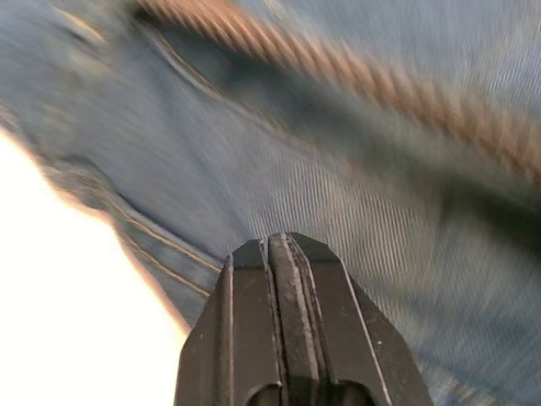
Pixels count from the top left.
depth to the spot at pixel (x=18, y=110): 169 mm
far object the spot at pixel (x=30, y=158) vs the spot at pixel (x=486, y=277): the spot at pixel (x=30, y=158)
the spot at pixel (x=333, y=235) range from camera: 106 mm
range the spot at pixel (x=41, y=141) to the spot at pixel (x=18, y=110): 22 mm
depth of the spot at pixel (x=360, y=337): 62 mm
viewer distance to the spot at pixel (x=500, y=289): 93 mm
